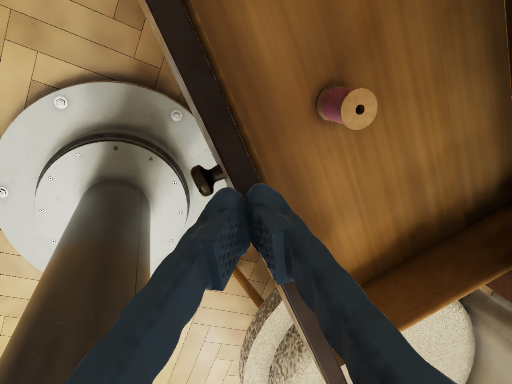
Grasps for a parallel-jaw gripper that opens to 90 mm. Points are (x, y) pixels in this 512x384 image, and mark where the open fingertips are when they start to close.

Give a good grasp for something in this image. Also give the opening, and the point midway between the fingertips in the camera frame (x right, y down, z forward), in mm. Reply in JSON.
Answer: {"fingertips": [[329, 136], [348, 70]], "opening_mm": 50, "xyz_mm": [63, -66, 271]}

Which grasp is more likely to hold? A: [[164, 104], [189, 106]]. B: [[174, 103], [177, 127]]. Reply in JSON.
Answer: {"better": "B", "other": "misses"}

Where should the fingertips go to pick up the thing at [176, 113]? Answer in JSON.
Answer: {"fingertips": [[175, 126], [178, 105]]}

